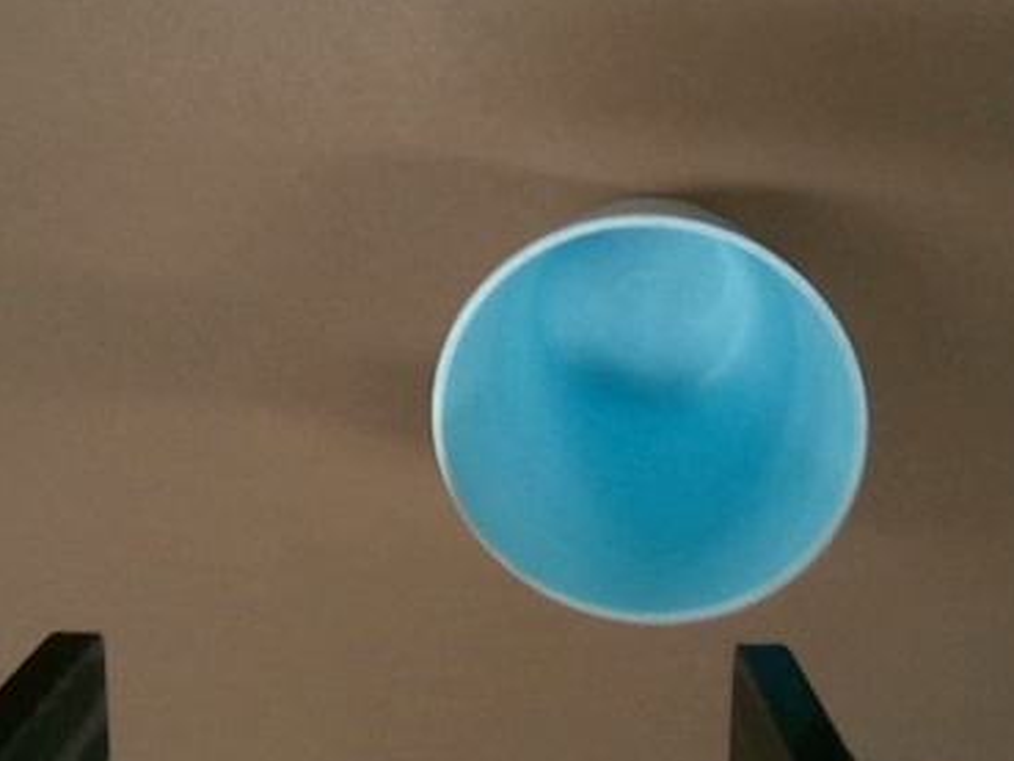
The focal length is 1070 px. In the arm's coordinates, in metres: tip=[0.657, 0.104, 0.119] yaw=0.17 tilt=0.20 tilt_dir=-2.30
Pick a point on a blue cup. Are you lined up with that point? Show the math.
Blue cup: at (648, 398)
Going straight down, the gripper lands at: (522, 426)
Error right in the image ≈ 0.033 m
Error up in the image ≈ 0.010 m
Image right, in the arm's axes = (cos(yaw), sin(yaw)) = (cos(0.17), sin(0.17)) = (0.986, 0.169)
Image up, in the arm's axes = (-sin(yaw), cos(yaw)) = (-0.169, 0.986)
Move = error right · image right + error up · image up = 0.033 · (0.986, 0.169) + 0.010 · (-0.169, 0.986) = (0.031, 0.015) m
Goal = tip + move = (0.657, 0.104) + (0.031, 0.015) = (0.688, 0.119) m
Distance to move = √(0.031² + 0.015²) = 0.034 m
Lined up (within 0.02 m)? 0.034 ≥ 0.02, so no
